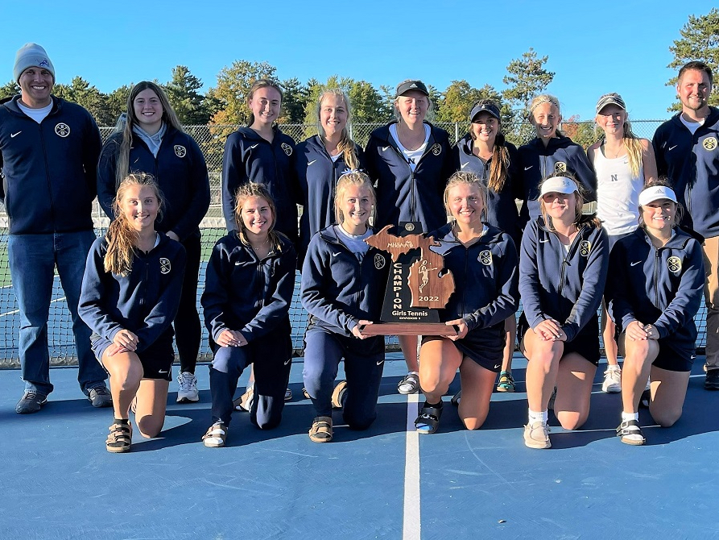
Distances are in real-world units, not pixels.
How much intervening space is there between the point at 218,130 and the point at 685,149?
11058 mm

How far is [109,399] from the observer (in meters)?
4.36

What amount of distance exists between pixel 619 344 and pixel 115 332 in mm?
2955

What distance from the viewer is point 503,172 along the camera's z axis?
4354mm

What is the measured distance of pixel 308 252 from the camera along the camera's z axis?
12.8 feet

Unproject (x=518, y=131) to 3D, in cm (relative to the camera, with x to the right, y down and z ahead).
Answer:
(353, -306, 1461)

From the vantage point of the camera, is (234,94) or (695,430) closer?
(695,430)

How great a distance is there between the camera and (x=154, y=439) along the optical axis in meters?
3.77

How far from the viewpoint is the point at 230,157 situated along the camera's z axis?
436cm

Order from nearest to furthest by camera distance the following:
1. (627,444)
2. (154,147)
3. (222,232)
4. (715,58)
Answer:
(627,444)
(154,147)
(222,232)
(715,58)

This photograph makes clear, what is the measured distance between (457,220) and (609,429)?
1489 mm

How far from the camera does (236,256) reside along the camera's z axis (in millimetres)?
3944

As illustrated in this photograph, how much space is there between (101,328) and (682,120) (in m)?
4.04

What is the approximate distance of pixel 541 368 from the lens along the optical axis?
3557 millimetres

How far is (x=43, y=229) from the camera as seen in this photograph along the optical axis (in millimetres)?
4289

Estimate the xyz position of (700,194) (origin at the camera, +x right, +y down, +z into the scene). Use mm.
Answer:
(2327, -514, 4503)

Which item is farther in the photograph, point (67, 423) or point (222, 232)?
point (222, 232)

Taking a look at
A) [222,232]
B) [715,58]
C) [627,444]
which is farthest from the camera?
[715,58]

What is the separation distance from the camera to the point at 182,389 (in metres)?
4.41

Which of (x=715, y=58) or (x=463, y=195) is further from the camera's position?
(x=715, y=58)

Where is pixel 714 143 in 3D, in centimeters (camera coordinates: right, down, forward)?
(240, -85, 446)

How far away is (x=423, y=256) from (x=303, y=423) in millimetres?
1255

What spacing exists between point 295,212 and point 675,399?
262cm
